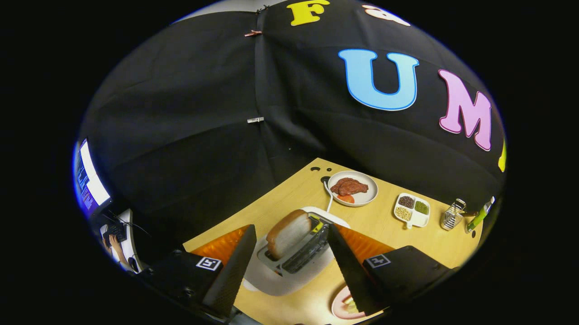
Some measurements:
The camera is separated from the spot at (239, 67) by 58.9cm.
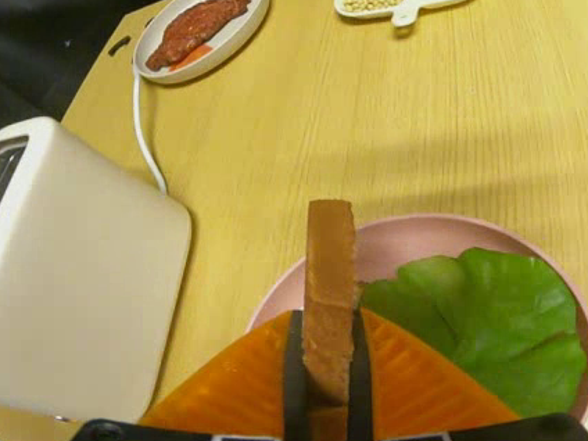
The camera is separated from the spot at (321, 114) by 37.6cm.
